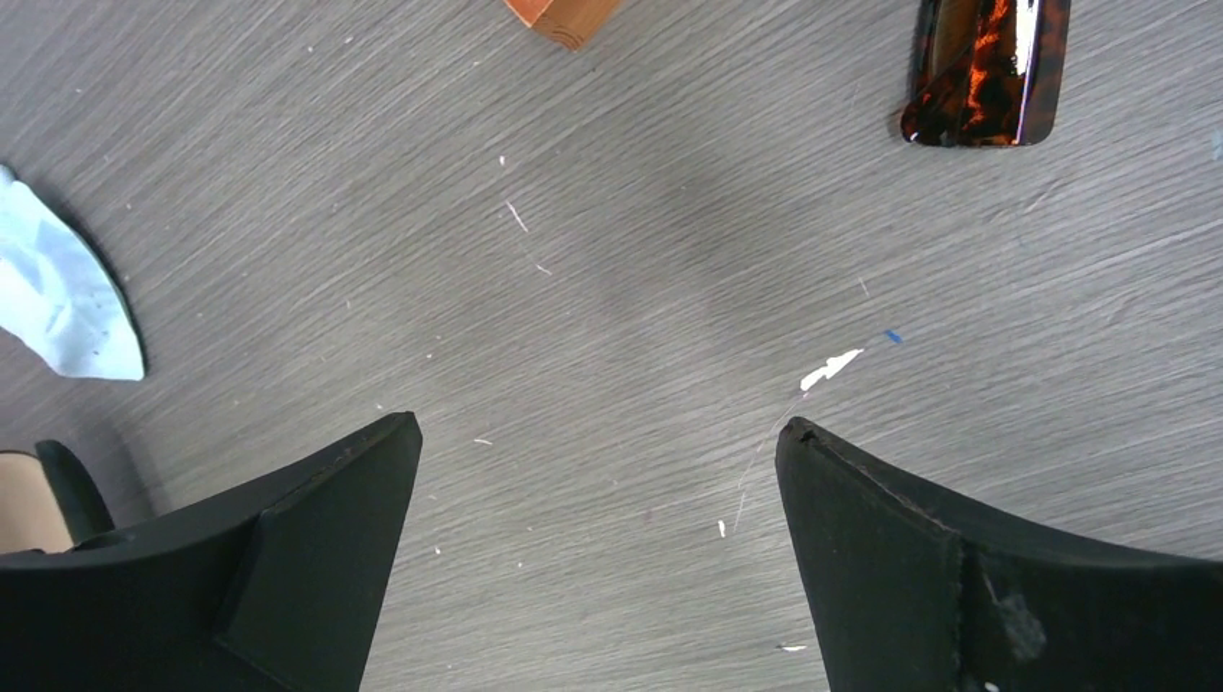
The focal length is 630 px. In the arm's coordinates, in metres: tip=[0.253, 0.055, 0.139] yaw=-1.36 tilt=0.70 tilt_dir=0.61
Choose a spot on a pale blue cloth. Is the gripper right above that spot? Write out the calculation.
Pale blue cloth: at (61, 302)
Spot straight below the gripper: (689, 329)
Error right in the image ~ -0.362 m
Error up in the image ~ -0.002 m
Image right, in the arm's axes = (cos(yaw), sin(yaw)) = (cos(-1.36), sin(-1.36)) = (0.209, -0.978)
Image up, in the arm's axes = (-sin(yaw), cos(yaw)) = (0.978, 0.209)
Move = error right * image right + error up * image up = -0.362 * (0.209, -0.978) + (-0.002) * (0.978, 0.209) = (-0.078, 0.354) m
Target = tip + move = (0.253, 0.055) + (-0.078, 0.354) = (0.175, 0.409) m
Distance to move = sqrt((-0.078)**2 + 0.354**2) = 0.362 m
Lined up (within 0.02 m)? 0.362 >= 0.02, so no
